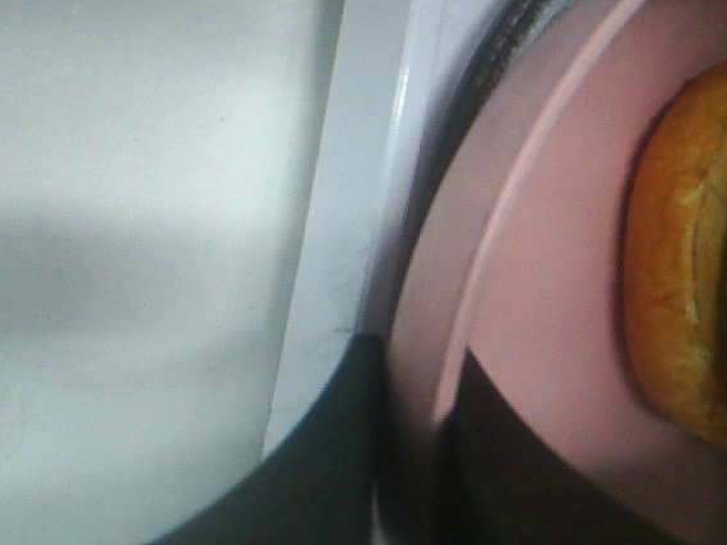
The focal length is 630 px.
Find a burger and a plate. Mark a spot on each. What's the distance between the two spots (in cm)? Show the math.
Burger: pixel (705, 277), depth ~ 14.1 cm
Plate: pixel (540, 252), depth ~ 14.2 cm
Difference across the image ~ 3.6 cm
Depth difference = 14.2 - 14.1 = 0.1 cm
Straight-line distance = sqrt(difference across the image**2 + depth difference**2) = sqrt(3.6**2 + 0.1**2) = 3.6 cm
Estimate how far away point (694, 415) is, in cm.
14.4
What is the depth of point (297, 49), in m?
0.164
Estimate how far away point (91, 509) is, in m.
0.146
